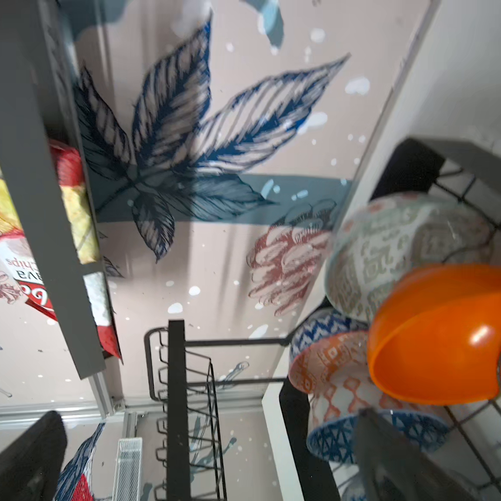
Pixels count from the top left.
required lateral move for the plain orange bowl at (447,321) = right
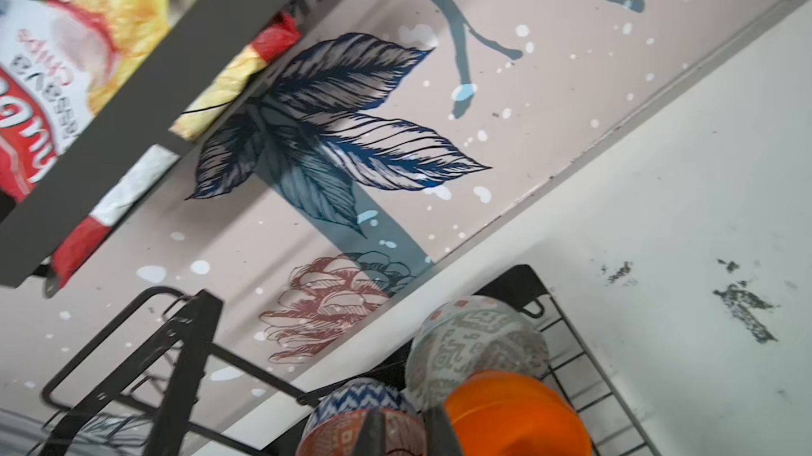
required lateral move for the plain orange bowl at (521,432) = right
